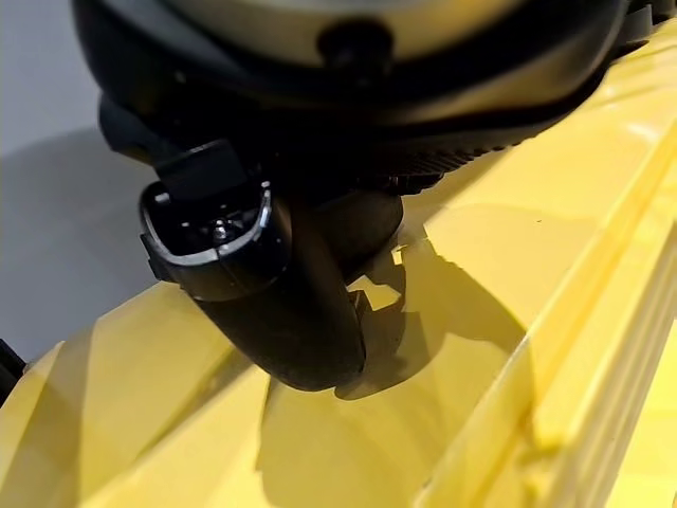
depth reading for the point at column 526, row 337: 10.1 cm.
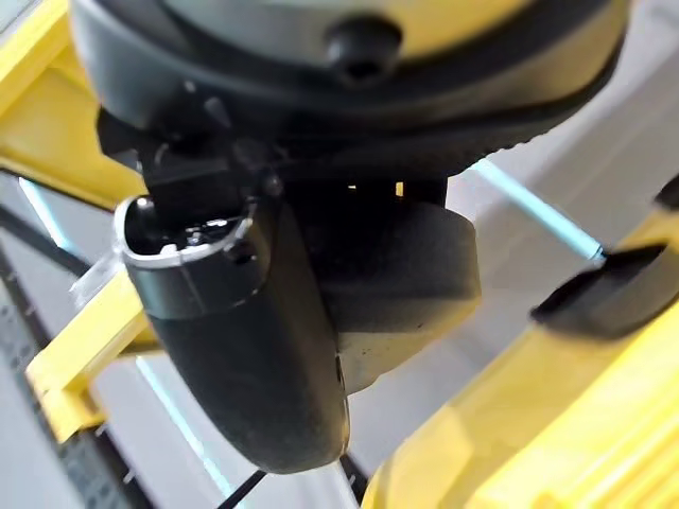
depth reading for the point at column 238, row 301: 6.1 cm.
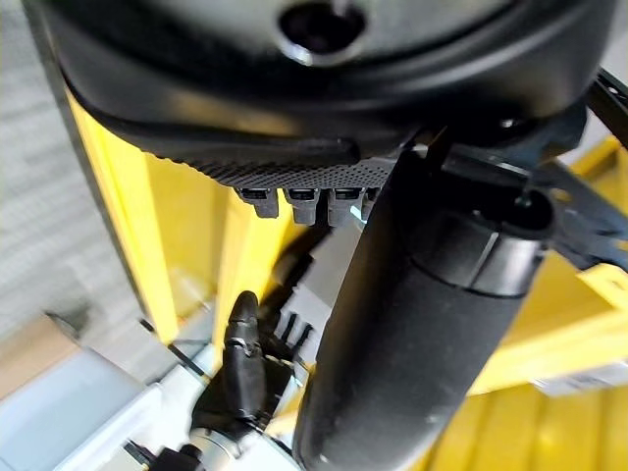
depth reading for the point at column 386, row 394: 7.4 cm.
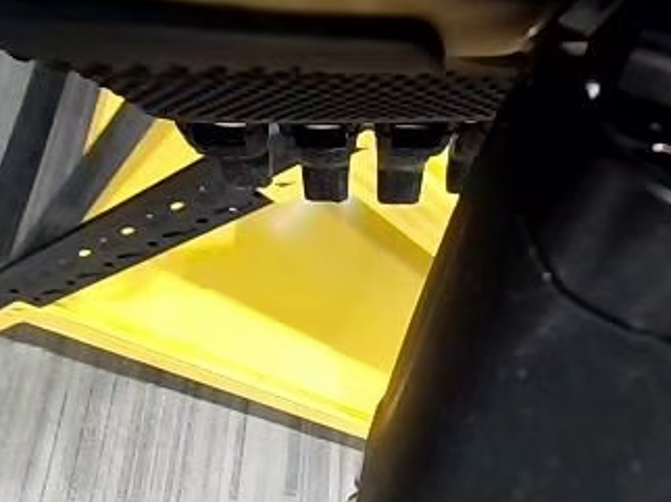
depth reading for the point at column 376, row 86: 7.7 cm.
